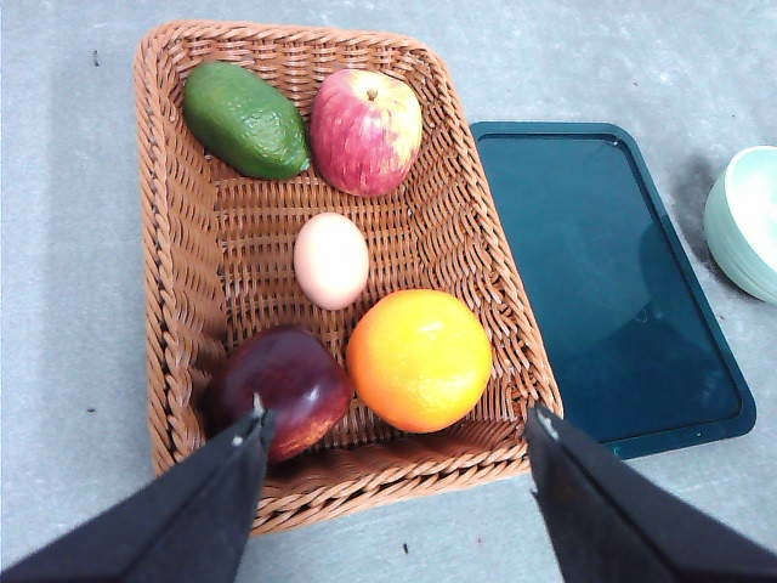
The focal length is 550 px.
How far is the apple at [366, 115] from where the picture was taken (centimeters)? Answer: 31.9 centimeters.
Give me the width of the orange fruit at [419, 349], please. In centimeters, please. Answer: 7.3 centimeters.
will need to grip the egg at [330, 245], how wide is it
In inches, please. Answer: 1.7 inches.
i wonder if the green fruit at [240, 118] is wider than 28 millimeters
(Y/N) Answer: Y.
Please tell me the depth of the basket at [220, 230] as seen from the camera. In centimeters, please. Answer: 34.1 centimeters.
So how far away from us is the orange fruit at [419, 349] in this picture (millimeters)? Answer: 272 millimeters.
